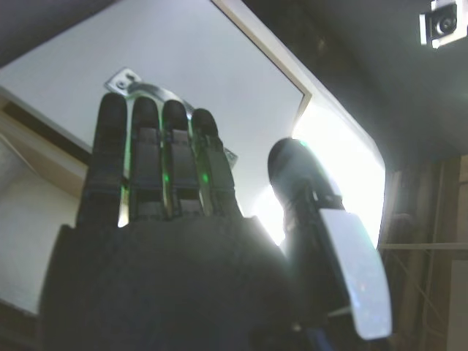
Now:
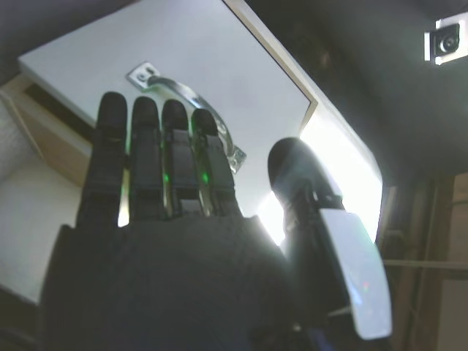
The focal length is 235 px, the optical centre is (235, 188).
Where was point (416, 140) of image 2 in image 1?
[418, 123]
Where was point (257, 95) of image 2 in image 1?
[246, 92]
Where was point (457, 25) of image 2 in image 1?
[454, 4]
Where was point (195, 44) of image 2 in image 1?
[178, 45]
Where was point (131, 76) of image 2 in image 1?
[110, 84]
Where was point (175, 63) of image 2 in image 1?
[158, 67]
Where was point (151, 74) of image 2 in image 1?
[132, 81]
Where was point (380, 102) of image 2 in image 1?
[379, 87]
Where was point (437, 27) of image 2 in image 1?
[433, 8]
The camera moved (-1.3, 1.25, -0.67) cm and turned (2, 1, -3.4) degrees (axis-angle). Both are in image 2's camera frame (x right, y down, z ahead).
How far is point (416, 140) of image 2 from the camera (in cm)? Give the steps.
In image 1: (418, 123)
Lens distortion: too large to triangulate
Depth by eye ≈ 84.7 cm
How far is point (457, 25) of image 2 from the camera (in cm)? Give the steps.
In image 1: (454, 4)
Lens distortion: too large to triangulate
Depth by eye ≈ 27.1 cm
